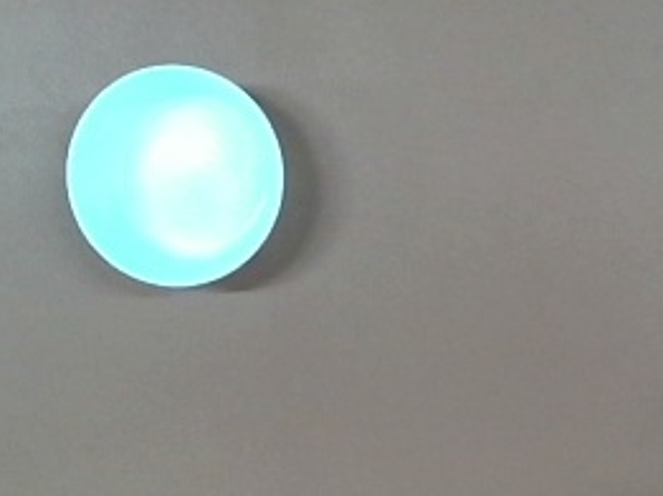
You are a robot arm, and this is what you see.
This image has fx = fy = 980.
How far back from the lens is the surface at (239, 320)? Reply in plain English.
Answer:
Roughly 58.6 cm.
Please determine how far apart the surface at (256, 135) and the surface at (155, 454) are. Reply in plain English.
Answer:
I'd say 20.3 cm.
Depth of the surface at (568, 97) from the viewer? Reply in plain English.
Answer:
That's 55.5 cm.
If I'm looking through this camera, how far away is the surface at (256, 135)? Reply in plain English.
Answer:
Roughly 55.5 cm from the viewpoint.
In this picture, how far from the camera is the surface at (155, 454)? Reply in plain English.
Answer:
59.7 cm or so.
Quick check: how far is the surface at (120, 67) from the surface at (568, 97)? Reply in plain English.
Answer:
Just about 25.9 cm.
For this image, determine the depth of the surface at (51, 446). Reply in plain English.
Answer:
I'd say 60.5 cm.
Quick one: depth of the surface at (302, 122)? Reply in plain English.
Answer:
57.5 cm, roughly.
